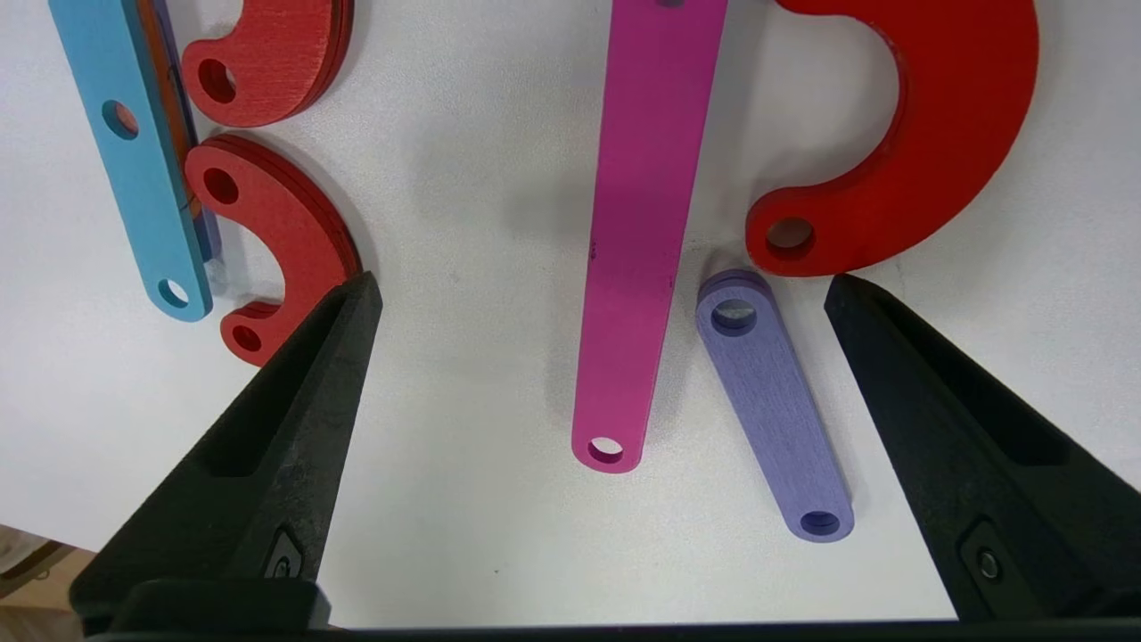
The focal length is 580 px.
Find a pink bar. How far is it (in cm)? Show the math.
Position in the image: (642, 231)
Edge pixels: (591, 229), (683, 238)
Size in pixels = √((683 − 591)² + (238 − 229)²) = 92 px
Real size ≈ 2.0 cm
Depth = focal length × real size ÷ size in pixels = 580 × 2.0 ÷ 92 = 12.6 cm
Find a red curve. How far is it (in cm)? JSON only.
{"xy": [936, 152], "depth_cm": 10.4}
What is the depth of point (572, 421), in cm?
17.2
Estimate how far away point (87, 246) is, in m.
0.185
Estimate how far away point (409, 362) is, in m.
0.176
